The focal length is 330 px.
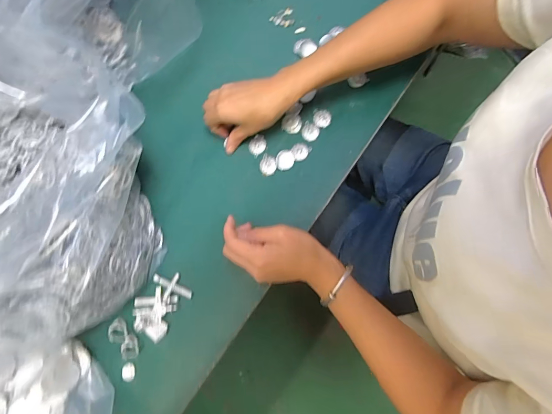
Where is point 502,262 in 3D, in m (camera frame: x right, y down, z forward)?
(0.146, 0.036, 0.211)

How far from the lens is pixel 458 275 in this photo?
241 millimetres

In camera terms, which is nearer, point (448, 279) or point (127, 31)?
point (448, 279)

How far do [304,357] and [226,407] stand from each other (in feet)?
0.916

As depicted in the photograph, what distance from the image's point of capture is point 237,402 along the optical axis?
1.028 metres

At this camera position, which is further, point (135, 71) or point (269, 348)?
point (269, 348)

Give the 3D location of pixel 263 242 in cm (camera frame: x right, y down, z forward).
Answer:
(-1.4, 4.0, 37.4)

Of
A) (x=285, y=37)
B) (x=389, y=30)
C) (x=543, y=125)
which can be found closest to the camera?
(x=543, y=125)

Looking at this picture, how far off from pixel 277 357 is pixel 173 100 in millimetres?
865

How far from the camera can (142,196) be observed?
435mm

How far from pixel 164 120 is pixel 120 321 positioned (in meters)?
0.272

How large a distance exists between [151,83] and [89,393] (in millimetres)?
409

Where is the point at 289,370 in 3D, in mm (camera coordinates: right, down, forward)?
(42, 516, 1053)

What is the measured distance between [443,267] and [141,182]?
1.216ft

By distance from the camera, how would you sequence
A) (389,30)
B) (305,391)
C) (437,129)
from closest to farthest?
(389,30)
(305,391)
(437,129)

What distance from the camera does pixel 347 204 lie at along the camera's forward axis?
0.567 m

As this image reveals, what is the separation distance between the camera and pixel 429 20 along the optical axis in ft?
1.166

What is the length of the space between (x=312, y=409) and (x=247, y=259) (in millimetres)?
891

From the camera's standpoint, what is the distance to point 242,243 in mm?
366

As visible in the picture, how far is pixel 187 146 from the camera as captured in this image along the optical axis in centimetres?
47.1

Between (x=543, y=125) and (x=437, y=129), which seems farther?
(x=437, y=129)

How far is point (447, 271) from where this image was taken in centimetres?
25.4

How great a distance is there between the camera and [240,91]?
1.333 feet
